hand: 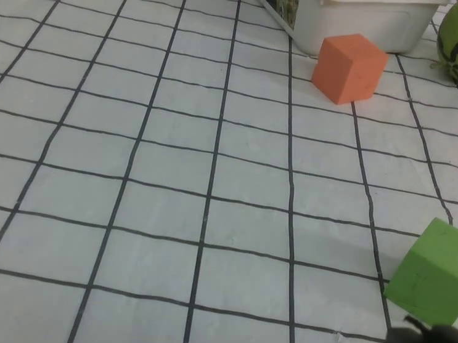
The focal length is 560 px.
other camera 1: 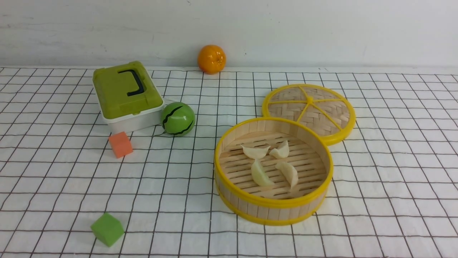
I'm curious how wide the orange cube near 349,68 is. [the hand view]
4.7 cm
